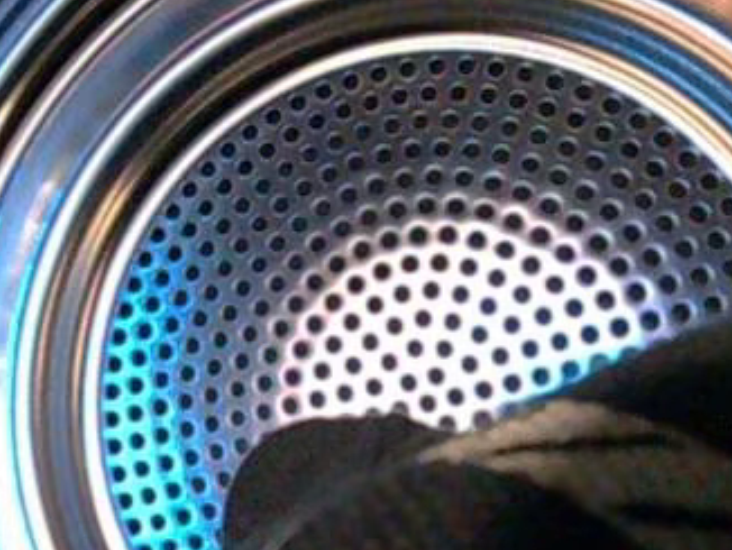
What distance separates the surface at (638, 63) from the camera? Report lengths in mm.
Roughly 381 mm from the viewpoint.
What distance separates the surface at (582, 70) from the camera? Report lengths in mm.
Roughly 393 mm from the viewpoint.
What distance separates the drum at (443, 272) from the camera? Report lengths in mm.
Roughly 423 mm from the viewpoint.
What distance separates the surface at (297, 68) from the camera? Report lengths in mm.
Roughly 421 mm from the viewpoint.
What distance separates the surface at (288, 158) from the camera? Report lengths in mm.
Roughly 426 mm from the viewpoint.
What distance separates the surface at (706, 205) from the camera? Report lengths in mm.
Roughly 381 mm from the viewpoint.
